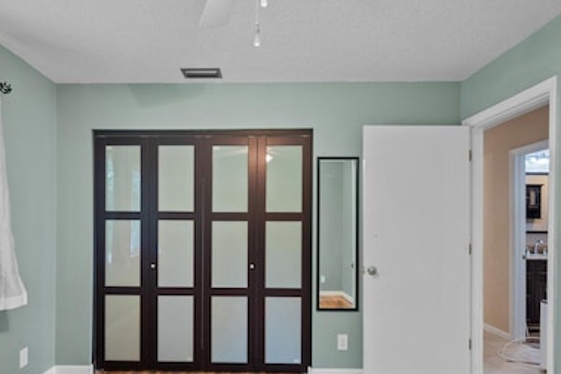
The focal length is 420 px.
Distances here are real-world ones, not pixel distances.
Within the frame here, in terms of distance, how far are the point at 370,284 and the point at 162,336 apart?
1.80 m

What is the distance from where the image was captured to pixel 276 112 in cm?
365

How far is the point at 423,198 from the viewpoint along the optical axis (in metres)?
3.47

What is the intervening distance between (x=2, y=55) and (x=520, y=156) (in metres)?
5.05

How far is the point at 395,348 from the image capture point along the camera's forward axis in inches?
132

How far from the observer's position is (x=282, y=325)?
3550mm

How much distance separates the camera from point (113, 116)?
11.7 feet

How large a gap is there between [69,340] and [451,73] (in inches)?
151

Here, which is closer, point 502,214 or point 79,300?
point 79,300

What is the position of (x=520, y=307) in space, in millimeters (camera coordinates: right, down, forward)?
(2646, 1363, 4844)

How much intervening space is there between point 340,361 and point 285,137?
1.95m

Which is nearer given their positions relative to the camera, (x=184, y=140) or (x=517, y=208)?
(x=184, y=140)

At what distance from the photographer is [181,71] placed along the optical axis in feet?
11.0

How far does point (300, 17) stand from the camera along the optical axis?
254 cm

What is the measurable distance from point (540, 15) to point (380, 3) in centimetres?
95

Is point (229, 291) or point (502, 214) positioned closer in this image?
point (229, 291)

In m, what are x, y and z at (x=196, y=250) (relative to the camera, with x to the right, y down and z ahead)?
(-0.73, 0.55, 3.55)

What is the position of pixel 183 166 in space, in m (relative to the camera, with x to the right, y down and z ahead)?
(-0.85, -0.17, 3.61)

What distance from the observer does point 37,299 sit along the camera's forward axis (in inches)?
124

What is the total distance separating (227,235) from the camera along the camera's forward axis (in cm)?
358

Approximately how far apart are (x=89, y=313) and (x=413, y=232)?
2773mm
